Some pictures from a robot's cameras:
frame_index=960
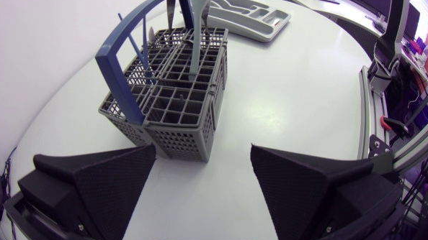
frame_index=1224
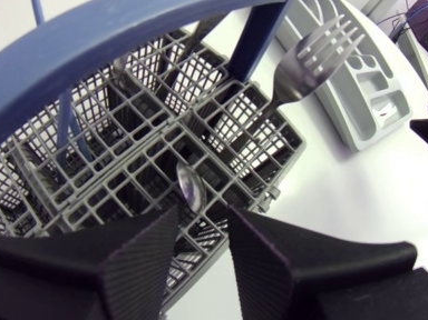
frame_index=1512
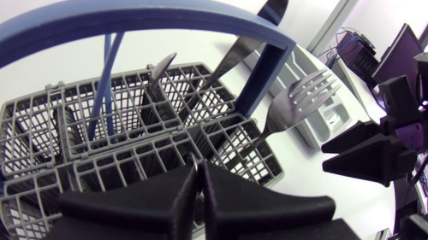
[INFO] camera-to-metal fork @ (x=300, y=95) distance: 12.1 centimeters.
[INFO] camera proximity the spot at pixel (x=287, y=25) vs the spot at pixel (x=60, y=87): The spot at pixel (x=60, y=87).
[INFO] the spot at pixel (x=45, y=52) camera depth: 27.2 centimeters.
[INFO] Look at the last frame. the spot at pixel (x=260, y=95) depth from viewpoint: 15.7 centimeters.
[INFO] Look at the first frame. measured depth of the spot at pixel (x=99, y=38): 47.9 centimeters.
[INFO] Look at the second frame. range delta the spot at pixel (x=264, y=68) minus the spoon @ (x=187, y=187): 23.1 centimeters.
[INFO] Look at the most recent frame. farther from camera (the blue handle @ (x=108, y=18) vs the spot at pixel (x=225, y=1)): The spot at pixel (x=225, y=1).
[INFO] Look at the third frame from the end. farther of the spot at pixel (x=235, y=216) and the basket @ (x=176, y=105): The spot at pixel (x=235, y=216).
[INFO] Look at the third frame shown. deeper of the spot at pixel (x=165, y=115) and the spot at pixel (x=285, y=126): The spot at pixel (x=165, y=115).
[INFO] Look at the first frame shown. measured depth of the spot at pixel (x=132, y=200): 6.9 centimeters.
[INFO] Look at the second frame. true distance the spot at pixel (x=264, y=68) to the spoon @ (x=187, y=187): 29.4 centimeters.
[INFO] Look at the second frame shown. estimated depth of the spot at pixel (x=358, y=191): 33.4 centimeters.
